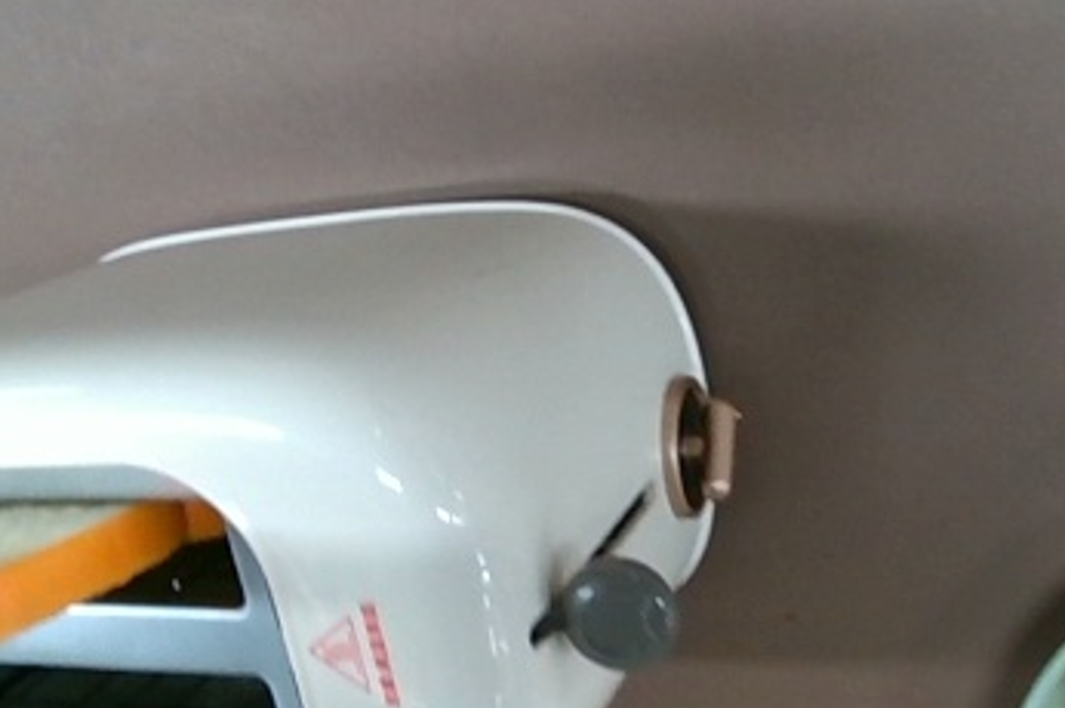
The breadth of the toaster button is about 2.4 centimetres.
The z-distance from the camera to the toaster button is 23.5 centimetres.
